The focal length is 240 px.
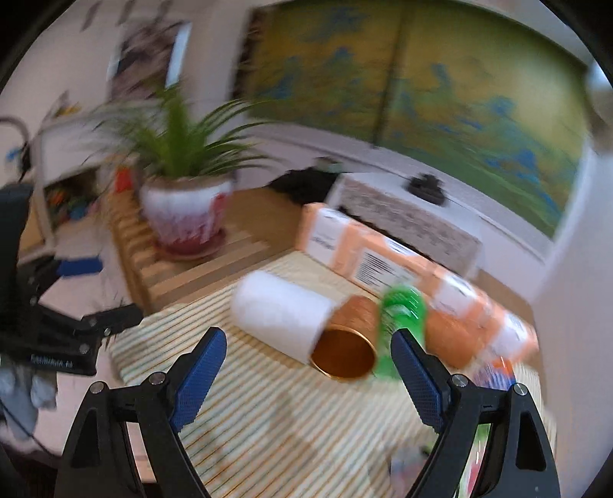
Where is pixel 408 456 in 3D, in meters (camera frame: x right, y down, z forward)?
(0.104, 0.197, 0.166)

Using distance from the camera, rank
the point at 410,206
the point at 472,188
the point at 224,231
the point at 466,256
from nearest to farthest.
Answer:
the point at 224,231 < the point at 466,256 < the point at 410,206 < the point at 472,188

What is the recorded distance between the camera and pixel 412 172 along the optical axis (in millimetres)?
1465

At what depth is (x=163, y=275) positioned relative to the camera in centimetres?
34.0

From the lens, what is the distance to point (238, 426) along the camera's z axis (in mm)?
174

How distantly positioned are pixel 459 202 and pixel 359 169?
0.797m

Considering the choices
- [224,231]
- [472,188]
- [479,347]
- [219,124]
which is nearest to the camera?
[479,347]

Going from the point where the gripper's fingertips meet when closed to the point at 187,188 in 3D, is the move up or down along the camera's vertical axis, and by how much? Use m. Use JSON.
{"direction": "up", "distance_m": 0.145}

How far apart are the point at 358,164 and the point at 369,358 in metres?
1.731

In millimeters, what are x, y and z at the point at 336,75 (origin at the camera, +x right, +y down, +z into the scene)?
(236, -1537, 1451)

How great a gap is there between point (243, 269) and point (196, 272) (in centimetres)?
8.2

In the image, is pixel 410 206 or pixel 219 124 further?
pixel 410 206

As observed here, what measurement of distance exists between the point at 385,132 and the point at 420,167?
0.364 meters

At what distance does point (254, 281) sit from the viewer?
23.8 centimetres

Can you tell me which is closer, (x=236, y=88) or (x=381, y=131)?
(x=381, y=131)

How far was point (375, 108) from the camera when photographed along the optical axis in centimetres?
142.0

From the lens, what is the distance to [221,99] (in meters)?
1.919

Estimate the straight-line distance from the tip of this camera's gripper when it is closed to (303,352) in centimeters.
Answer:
9.7

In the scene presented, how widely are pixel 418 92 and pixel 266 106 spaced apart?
1471mm

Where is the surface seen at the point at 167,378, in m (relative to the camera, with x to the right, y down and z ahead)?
(-0.052, 0.042, 0.069)

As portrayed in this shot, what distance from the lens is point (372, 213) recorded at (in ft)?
3.446

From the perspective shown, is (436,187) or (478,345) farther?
(436,187)

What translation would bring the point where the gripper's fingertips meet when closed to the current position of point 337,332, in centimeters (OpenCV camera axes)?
(3.2, 3.8, 12.3)

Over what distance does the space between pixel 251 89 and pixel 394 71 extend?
153.7cm

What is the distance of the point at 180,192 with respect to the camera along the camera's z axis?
288mm

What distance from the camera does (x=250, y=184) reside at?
242.6 centimetres

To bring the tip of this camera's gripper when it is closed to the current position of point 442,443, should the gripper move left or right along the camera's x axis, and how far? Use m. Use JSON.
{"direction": "right", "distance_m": 0.036}
